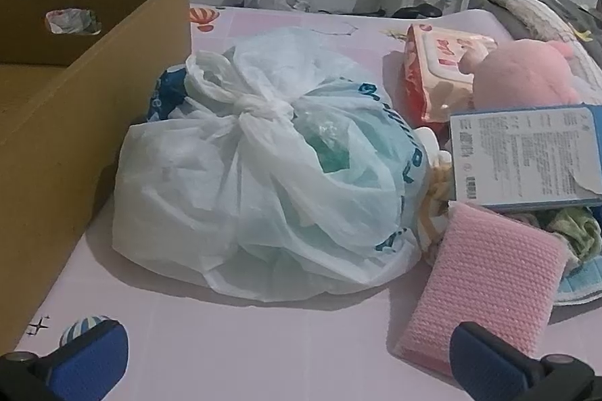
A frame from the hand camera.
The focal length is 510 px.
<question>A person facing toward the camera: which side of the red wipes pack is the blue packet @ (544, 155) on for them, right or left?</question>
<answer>left</answer>
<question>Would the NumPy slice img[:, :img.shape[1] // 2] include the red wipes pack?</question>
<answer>no</answer>
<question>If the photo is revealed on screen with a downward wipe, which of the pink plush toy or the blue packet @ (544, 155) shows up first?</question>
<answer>the pink plush toy</answer>
